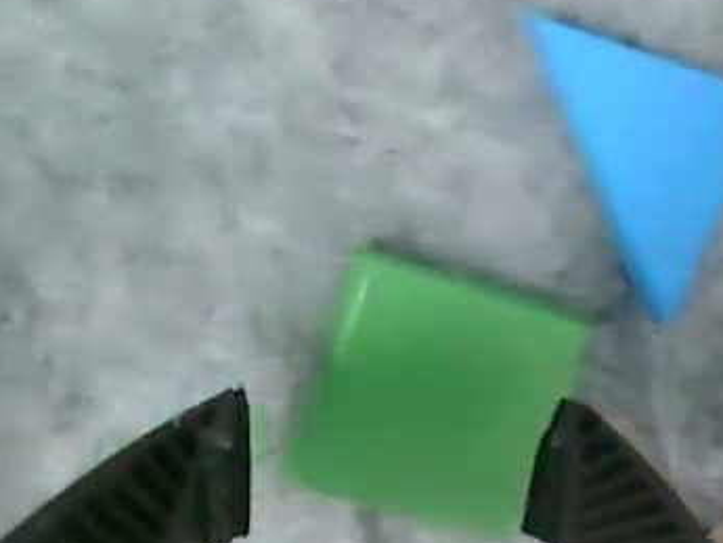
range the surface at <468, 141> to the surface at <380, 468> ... 5.1 cm
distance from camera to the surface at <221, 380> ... 14.6 cm
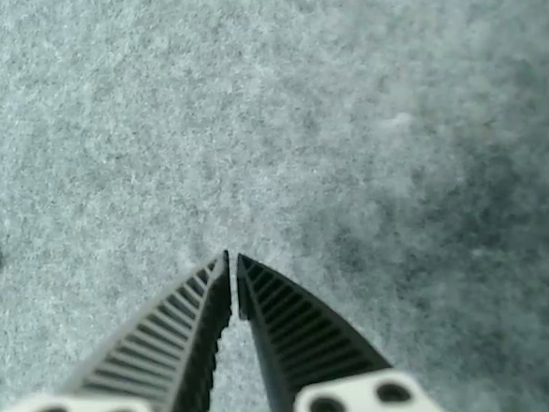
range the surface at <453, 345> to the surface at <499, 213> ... 3.9 cm
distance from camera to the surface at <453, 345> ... 12.4 cm
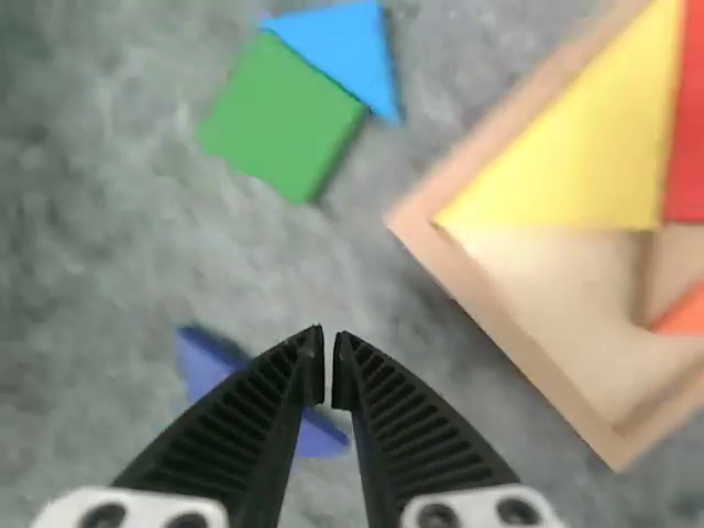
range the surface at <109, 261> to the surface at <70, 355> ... 3.4 cm
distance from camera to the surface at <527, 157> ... 14.7 cm
